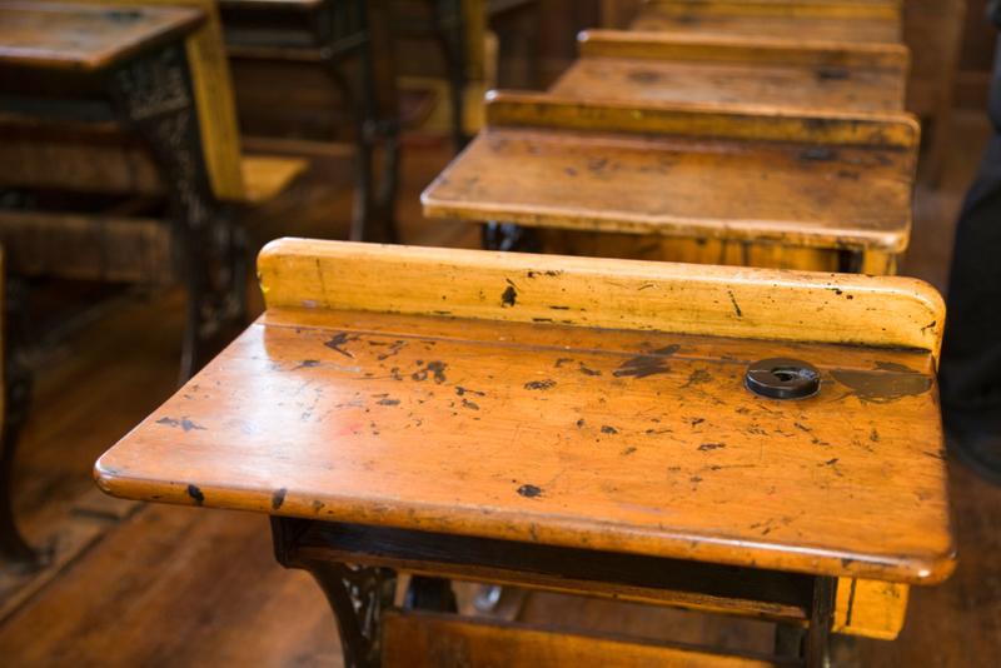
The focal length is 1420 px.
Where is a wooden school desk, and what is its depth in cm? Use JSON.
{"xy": [688, 183], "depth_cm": 153.4}
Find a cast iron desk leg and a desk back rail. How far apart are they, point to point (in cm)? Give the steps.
Cast iron desk leg: pixel (188, 189), depth ≈ 216.7 cm
Desk back rail: pixel (603, 294), depth ≈ 116.7 cm
Gap in the image plane ≈ 59.1 cm
Depth gap = 216.7 − 116.7 = 100.0 cm
Total distance = √(gap in the image plane² + depth gap²) = √(59.1² + 100.0²) = 116.2 cm
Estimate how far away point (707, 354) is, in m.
1.137
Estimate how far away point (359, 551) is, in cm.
118.6
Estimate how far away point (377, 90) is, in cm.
264.9
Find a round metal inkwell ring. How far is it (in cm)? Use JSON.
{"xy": [783, 378], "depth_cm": 109.7}
